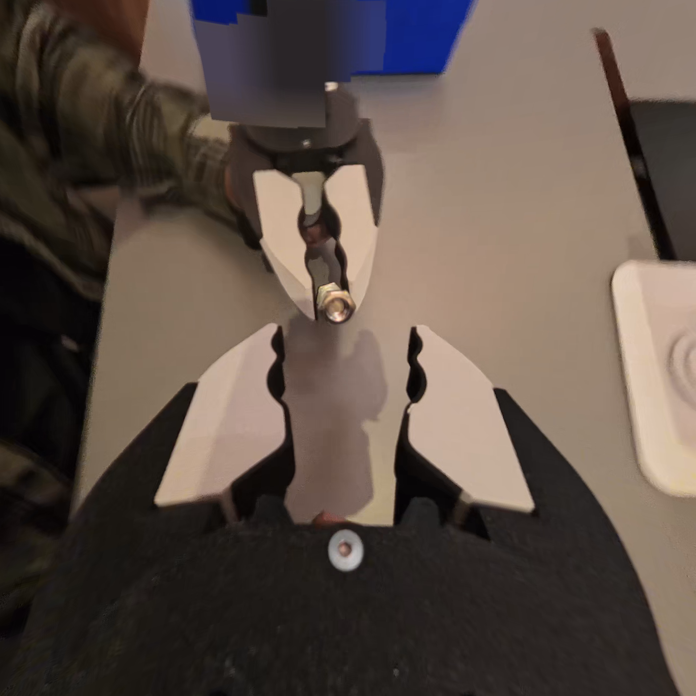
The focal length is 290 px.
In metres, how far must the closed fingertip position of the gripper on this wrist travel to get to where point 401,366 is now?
0.152

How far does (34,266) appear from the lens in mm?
240

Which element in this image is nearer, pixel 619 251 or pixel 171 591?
pixel 171 591

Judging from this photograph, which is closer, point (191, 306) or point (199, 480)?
point (199, 480)

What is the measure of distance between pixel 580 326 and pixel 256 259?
34.0 cm

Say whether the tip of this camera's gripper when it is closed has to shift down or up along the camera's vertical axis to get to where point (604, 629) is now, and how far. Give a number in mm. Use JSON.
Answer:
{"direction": "down", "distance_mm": 52}

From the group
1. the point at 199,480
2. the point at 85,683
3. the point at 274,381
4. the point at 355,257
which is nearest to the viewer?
the point at 85,683

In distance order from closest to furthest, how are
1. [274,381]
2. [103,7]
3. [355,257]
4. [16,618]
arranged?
[274,381]
[355,257]
[16,618]
[103,7]

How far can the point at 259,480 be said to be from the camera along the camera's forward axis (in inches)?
2.58

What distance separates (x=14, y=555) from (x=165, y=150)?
37.5 centimetres

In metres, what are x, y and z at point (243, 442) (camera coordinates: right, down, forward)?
(-0.026, 0.023, 0.072)

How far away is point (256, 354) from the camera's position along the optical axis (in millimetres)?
103

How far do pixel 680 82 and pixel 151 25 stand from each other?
0.675 m

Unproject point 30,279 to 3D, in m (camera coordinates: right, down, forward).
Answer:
(-0.256, -0.055, 0.235)

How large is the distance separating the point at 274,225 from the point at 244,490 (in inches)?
5.98

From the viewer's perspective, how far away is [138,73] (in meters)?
0.269

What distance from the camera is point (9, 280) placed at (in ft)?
0.724

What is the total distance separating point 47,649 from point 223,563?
0.081 feet

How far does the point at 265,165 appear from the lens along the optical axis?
0.576ft

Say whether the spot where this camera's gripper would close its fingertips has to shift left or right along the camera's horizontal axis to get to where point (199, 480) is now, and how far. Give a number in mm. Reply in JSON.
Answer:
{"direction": "left", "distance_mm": 32}

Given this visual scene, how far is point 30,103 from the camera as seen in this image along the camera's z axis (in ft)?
0.840

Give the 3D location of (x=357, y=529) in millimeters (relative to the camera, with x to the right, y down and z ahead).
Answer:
(2, 33, 52)

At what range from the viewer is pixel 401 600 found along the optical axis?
0.143 feet

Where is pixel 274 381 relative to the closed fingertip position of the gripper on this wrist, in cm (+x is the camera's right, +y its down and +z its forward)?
(-2.4, 2.0, -4.6)

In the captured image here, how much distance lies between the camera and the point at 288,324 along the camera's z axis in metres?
0.291

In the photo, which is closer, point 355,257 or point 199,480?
point 199,480
